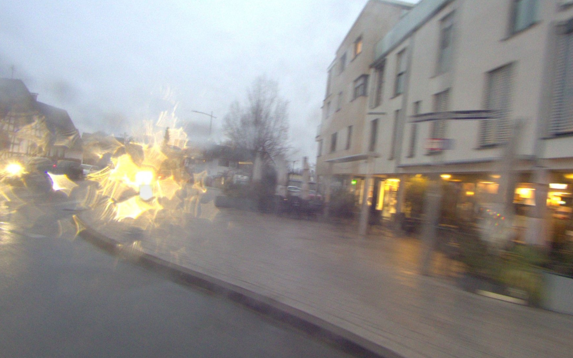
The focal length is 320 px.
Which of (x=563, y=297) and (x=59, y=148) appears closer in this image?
(x=563, y=297)

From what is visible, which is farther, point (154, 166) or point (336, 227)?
point (154, 166)

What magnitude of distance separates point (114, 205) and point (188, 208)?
10.3 ft

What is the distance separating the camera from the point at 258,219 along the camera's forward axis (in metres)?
13.0

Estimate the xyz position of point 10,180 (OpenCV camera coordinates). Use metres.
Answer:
(-13.81, 0.08, 16.22)

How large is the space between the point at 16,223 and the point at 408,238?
12672 millimetres

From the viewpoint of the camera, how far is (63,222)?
27.5 feet

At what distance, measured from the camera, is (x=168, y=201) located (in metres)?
18.5

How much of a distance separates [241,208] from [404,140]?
8728 millimetres

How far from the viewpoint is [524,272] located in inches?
201

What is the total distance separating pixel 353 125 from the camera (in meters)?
21.6

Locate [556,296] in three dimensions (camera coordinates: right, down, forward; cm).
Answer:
(427, 179, 506)

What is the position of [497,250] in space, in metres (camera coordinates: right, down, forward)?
(3.69, 1.20, 5.62)

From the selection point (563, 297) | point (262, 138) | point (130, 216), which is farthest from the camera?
point (262, 138)

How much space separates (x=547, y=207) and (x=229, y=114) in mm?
18003

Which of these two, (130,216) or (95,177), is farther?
(95,177)

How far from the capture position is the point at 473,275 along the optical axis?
5428 mm

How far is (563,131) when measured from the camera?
7579mm

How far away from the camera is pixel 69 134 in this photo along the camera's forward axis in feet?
157

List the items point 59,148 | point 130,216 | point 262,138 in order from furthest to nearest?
point 59,148 > point 262,138 > point 130,216

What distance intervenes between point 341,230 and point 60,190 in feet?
53.1

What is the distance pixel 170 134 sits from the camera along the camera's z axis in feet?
250

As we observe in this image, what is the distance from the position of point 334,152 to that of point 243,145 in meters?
7.70
